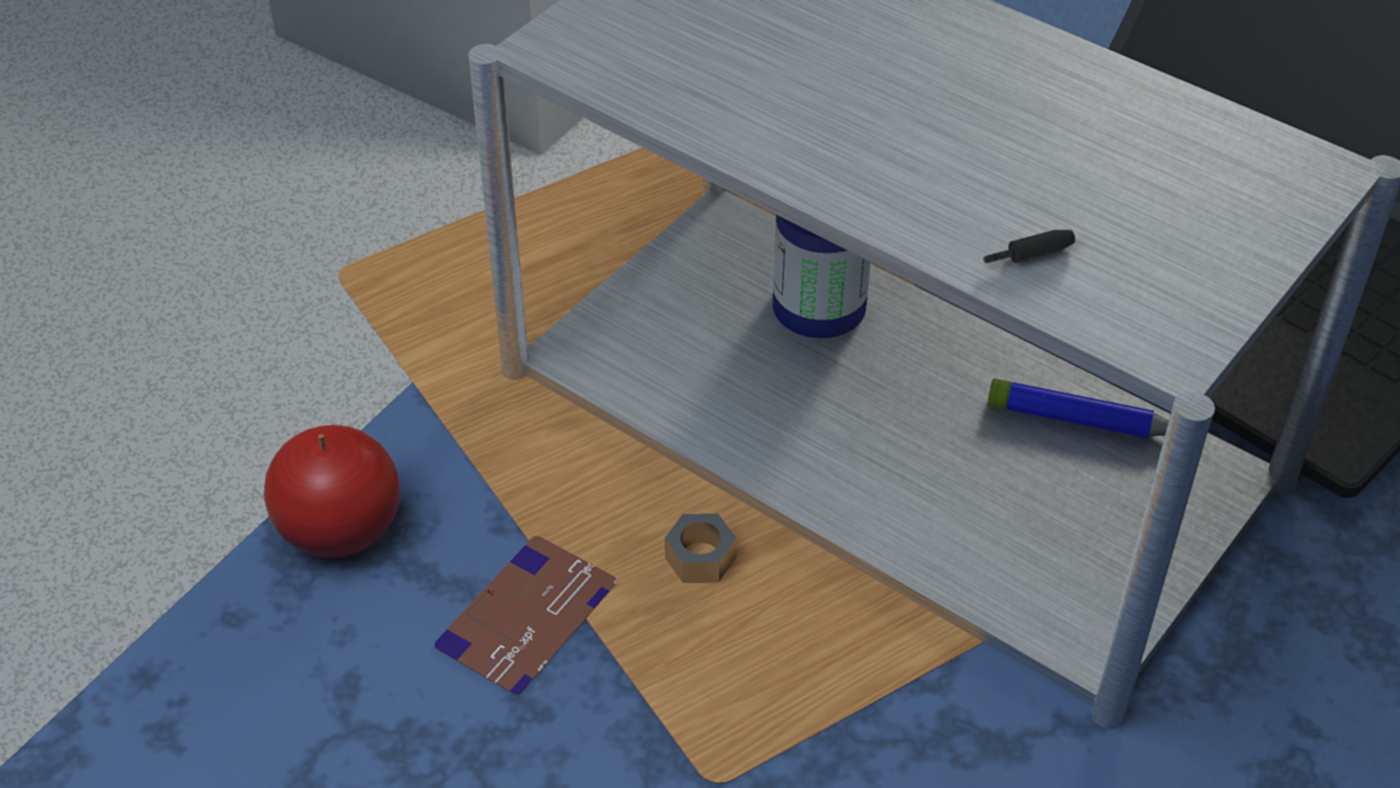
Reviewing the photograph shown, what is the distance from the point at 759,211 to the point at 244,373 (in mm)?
1087

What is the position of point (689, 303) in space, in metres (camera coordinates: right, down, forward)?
(-0.006, -0.052, 1.119)

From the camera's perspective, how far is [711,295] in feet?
3.688

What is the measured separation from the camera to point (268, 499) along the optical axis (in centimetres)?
97.4

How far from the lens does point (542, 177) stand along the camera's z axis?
92.27 inches

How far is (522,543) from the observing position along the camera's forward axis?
1.010 m

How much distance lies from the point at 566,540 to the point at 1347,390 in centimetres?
44.0

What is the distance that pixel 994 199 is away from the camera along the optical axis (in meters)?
0.863

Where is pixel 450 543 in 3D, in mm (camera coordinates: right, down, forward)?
(-130, 78, 1010)

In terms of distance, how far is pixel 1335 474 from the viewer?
1029 mm

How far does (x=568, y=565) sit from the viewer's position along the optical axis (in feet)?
3.275

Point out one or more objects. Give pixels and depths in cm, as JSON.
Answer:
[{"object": "card", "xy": [525, 614], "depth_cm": 97.7}, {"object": "plug", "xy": [1035, 246], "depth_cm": 82.9}]

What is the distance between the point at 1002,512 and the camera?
3.322 feet

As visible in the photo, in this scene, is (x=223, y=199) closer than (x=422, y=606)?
No

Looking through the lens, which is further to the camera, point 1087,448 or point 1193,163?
point 1087,448

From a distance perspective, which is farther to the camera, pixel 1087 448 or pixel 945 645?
pixel 1087 448

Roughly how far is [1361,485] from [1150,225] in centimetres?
26.3

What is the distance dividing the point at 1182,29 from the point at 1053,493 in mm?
378
